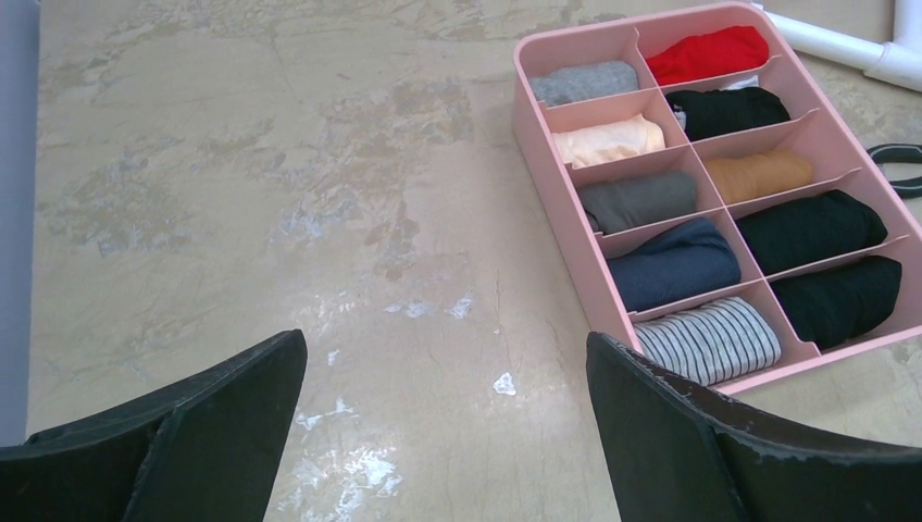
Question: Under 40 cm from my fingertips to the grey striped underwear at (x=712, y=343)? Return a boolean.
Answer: true

